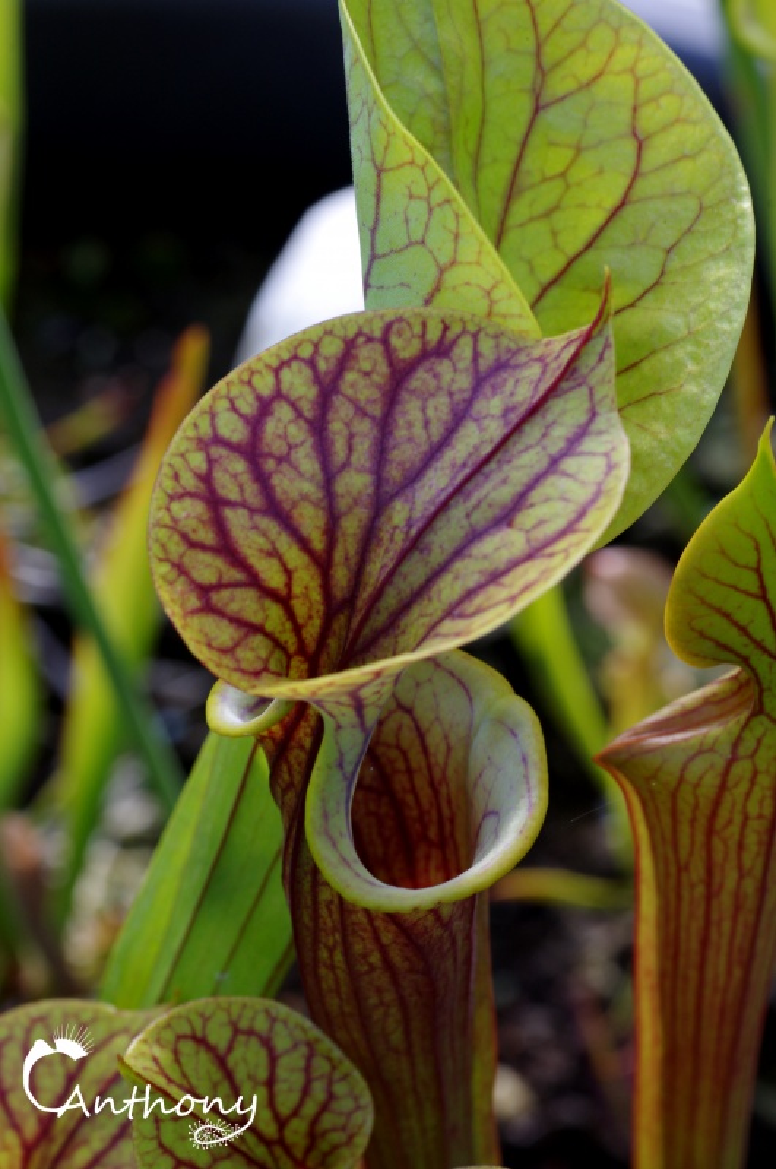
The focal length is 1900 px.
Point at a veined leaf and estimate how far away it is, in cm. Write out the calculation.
Location: (361, 596)
Edge pixels: (385, 316), (396, 1163)
Size in the image = sqrt((396 - 385)**2 + (1163 - 316)**2) = 847 px
Real size ~ 12.5 cm
Distance = focal length * real size / size in the image = 1900 * 12.5 / 847 = 28.0 cm
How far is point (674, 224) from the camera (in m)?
0.30
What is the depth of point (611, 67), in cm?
29.4
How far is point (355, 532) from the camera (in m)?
0.28
